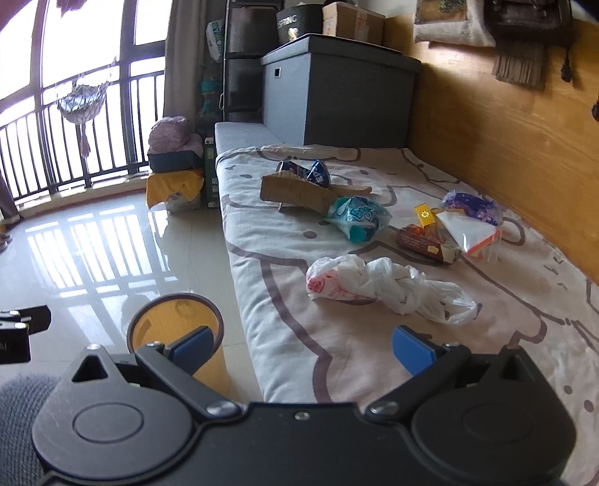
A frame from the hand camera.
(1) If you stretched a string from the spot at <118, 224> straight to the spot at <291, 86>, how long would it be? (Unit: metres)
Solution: 1.353 m
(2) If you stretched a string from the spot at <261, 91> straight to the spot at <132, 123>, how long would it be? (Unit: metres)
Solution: 1.152 m
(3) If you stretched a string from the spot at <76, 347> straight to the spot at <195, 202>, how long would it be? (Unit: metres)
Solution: 1.073 m
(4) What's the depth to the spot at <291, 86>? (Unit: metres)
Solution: 0.758 m
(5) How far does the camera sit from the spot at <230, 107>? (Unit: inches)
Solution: 48.6 in
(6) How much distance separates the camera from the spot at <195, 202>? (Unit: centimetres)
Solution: 154.9 cm
